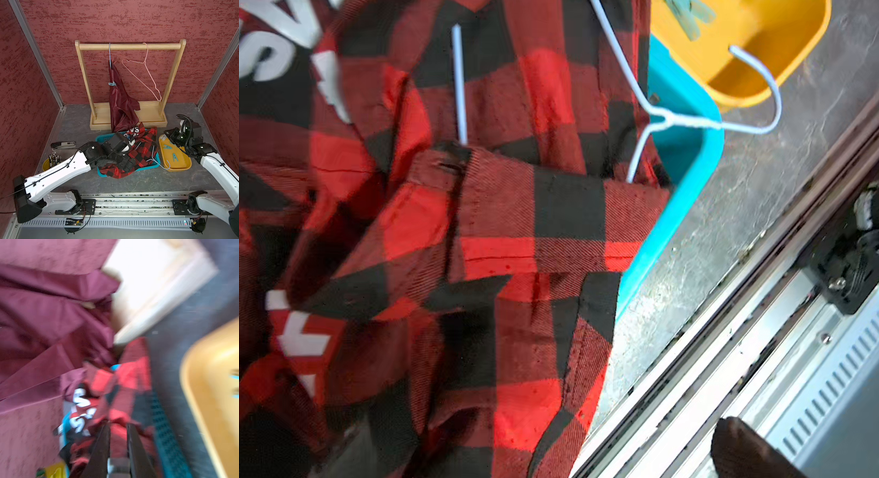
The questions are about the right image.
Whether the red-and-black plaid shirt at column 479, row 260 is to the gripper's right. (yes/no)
No.
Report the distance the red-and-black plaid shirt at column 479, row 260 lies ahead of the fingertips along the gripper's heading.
6.5 cm.
